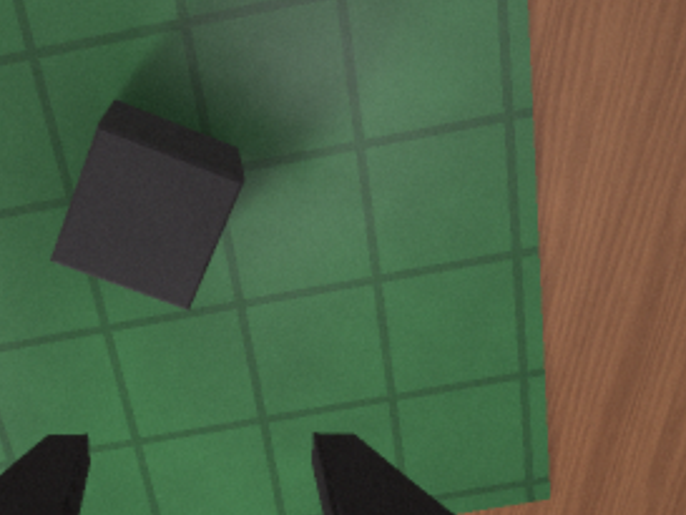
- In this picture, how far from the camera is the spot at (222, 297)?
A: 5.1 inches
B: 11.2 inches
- B: 11.2 inches
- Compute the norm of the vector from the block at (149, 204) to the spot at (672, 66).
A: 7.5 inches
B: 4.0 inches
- A: 7.5 inches
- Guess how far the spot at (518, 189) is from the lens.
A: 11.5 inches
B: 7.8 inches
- A: 11.5 inches
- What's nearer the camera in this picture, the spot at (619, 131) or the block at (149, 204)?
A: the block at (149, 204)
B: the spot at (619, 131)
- A: the block at (149, 204)
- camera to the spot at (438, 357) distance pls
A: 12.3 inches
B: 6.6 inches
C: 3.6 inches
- A: 12.3 inches
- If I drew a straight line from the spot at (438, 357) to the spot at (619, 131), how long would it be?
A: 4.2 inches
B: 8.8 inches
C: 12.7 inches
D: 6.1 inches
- A: 4.2 inches
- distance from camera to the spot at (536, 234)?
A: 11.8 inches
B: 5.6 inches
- A: 11.8 inches
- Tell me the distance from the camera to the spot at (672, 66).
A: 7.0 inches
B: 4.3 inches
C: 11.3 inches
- C: 11.3 inches
